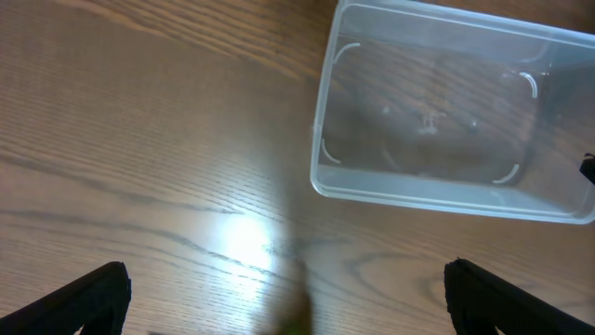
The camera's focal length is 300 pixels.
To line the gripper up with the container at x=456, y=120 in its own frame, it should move 8.1 inches right and 1.8 inches down.
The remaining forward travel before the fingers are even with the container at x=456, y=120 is 12.3 inches.
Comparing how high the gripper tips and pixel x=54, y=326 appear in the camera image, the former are higher.
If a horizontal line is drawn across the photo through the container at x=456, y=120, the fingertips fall below it.
